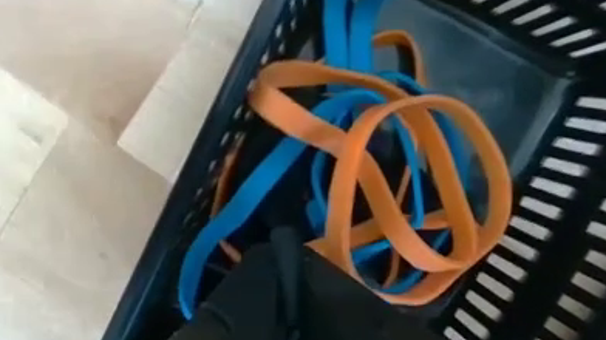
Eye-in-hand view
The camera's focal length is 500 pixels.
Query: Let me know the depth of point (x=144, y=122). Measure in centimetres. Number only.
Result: 15.0
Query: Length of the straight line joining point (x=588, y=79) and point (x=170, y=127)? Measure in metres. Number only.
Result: 0.128
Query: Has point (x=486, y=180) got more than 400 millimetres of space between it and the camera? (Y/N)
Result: N
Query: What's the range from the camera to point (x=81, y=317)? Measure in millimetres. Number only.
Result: 156
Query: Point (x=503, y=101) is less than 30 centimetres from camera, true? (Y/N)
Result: Y
